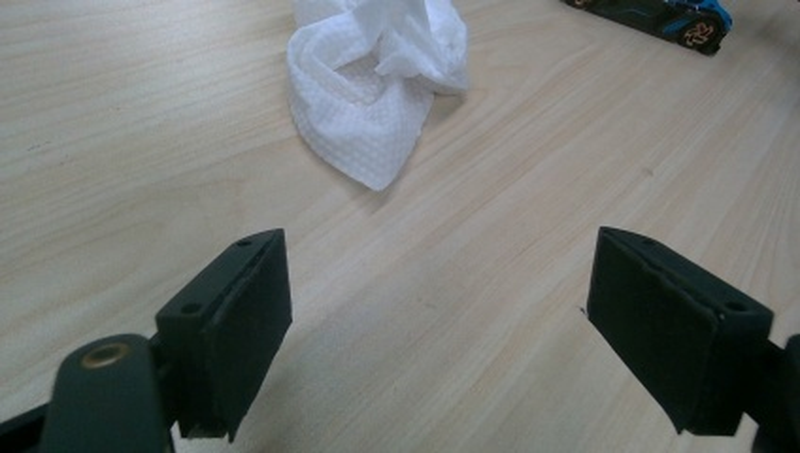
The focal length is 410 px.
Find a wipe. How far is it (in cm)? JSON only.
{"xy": [376, 51], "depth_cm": 19.0}
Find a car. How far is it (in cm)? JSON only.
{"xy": [693, 23], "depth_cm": 28.4}
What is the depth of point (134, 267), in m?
0.13
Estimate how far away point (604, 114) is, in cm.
22.9
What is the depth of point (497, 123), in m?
0.20
